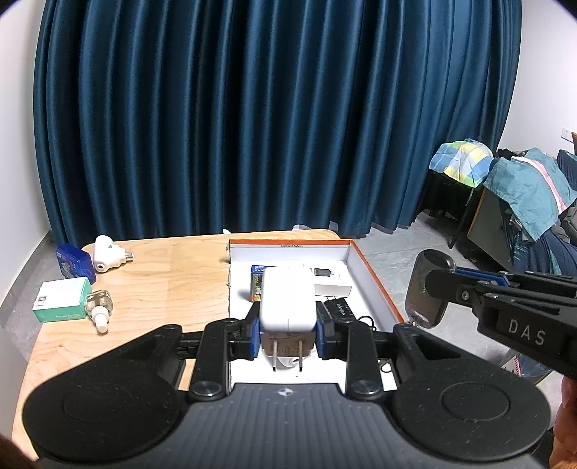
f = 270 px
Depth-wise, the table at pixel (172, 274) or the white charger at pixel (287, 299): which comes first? white charger
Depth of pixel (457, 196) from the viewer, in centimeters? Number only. 155.9
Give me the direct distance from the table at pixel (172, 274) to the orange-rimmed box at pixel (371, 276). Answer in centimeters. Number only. 33.5
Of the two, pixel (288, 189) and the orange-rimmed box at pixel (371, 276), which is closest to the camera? orange-rimmed box at pixel (371, 276)
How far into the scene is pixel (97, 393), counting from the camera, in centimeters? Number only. 4.7
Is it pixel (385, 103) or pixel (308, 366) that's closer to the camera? pixel (308, 366)
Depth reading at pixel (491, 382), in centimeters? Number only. 5.0
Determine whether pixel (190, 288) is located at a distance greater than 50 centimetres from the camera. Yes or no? No.
